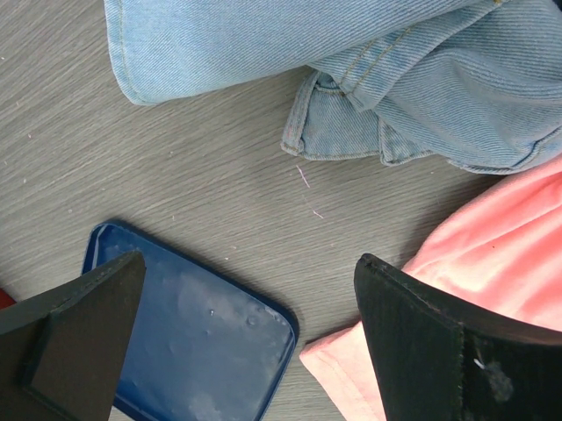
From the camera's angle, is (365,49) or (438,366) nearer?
(438,366)

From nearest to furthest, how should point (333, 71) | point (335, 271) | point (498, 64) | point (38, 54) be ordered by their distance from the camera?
point (498, 64) < point (333, 71) < point (335, 271) < point (38, 54)

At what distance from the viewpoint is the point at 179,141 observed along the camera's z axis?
26.5 cm

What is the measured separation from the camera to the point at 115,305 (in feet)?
0.380

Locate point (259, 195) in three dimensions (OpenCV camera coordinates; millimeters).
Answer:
(-15, -10, 258)

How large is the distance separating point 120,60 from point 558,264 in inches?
10.37

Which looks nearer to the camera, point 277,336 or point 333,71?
point 333,71

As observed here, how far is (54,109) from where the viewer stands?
0.289 metres

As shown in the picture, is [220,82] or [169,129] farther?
[169,129]

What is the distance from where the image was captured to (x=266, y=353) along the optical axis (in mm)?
288

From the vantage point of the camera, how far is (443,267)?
0.226 metres

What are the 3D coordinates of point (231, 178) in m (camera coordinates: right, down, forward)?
(-0.035, -0.022, 0.261)

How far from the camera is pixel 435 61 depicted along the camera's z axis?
13.6 centimetres

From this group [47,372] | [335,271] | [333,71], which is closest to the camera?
[47,372]

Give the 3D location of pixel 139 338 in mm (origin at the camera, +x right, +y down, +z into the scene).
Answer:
(-125, 113, 324)

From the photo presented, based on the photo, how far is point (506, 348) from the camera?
6.3 centimetres

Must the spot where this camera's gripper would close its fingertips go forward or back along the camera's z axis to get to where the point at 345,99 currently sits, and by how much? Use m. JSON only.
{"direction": "forward", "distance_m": 0.041}

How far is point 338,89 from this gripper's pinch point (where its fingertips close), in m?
0.098

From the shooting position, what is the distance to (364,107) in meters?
0.164

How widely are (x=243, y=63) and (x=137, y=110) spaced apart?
0.422 ft

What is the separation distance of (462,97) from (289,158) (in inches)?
4.58

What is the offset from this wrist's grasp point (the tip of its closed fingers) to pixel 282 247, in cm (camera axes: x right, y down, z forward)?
(1.4, 0.6, 11.5)

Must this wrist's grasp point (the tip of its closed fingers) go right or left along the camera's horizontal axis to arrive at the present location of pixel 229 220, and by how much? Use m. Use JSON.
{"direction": "left", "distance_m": 0.023}

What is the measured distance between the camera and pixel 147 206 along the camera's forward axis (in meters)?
0.287

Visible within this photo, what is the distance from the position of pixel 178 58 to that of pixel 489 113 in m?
0.146

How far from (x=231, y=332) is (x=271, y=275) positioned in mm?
62

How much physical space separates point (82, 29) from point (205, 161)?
131mm
